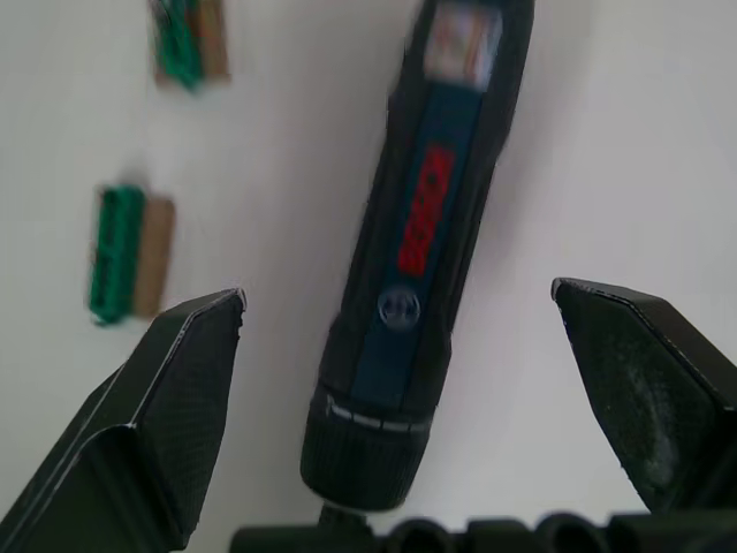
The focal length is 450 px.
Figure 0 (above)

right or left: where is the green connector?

left

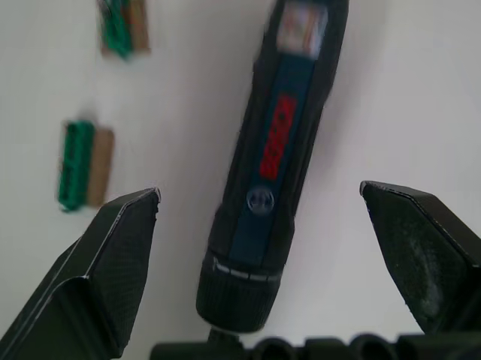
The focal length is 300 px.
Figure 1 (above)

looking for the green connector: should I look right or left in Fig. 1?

left

